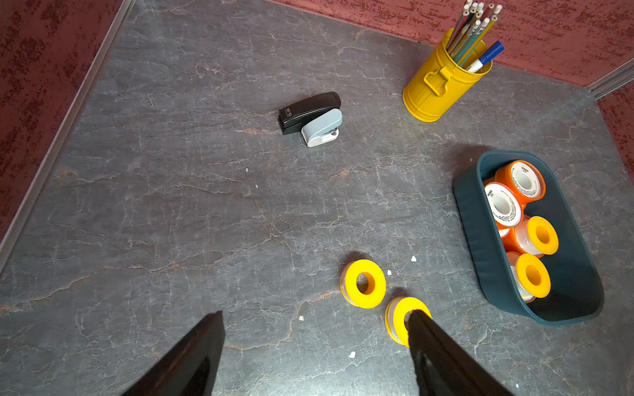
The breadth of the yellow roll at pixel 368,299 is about 6.3 cm.
